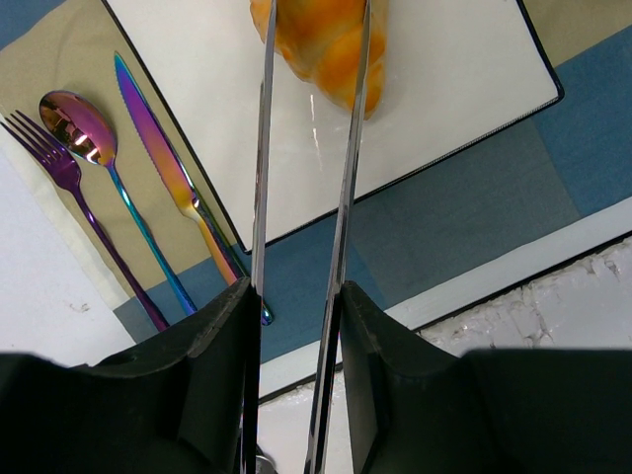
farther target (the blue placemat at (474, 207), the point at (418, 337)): blue placemat at (474, 207)
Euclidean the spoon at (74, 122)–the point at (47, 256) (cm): 12
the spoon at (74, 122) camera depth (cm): 25
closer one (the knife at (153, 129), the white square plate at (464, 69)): white square plate
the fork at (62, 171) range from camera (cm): 28
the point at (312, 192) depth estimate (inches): 10
